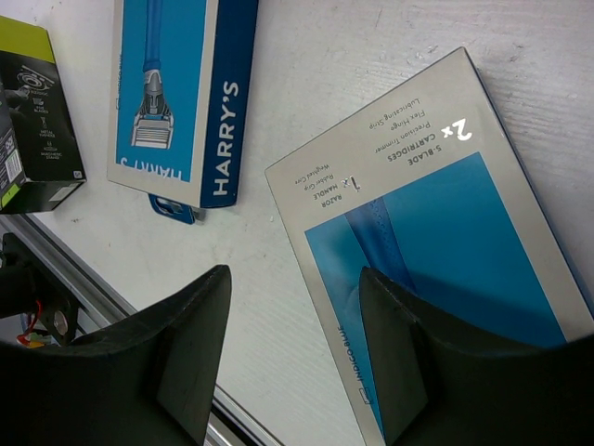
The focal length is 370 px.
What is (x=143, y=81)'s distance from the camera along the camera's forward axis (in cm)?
25.8

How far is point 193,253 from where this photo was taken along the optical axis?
294mm

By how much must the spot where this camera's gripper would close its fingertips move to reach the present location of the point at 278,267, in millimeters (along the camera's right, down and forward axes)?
(-8, 12, 96)

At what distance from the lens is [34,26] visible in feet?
1.27

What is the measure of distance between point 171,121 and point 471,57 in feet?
0.60

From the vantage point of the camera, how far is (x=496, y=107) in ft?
0.54

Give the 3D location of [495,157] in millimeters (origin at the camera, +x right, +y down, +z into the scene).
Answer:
(76, -24, 138)

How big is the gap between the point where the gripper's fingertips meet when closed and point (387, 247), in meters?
0.05

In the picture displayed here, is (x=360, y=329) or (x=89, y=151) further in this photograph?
(x=89, y=151)

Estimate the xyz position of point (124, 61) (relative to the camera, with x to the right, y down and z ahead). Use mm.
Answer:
(-127, -119, 269)

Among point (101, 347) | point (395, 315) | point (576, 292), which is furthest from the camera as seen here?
point (576, 292)

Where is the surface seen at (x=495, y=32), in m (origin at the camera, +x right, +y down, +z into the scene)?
(0.090, -0.085, 0.162)

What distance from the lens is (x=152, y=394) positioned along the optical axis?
7.1 centimetres

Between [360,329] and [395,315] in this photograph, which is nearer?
[395,315]

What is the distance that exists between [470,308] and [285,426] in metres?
0.17

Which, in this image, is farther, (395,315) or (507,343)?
(395,315)

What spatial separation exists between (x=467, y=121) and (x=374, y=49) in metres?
0.08

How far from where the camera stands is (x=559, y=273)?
0.13 m

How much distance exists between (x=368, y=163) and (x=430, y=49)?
0.07 m

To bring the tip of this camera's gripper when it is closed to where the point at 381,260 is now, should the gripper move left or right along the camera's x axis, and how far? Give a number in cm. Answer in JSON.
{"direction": "right", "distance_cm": 4.3}

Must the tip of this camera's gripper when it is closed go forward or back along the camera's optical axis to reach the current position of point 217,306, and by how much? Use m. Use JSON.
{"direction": "back", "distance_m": 0.023}

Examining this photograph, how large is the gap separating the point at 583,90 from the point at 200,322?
0.563 ft

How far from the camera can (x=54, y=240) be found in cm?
43.9

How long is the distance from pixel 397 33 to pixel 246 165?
0.406 feet

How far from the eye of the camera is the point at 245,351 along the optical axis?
27.1cm

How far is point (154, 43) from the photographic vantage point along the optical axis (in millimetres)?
248

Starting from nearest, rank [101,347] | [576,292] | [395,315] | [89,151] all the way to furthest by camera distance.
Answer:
1. [101,347]
2. [395,315]
3. [576,292]
4. [89,151]
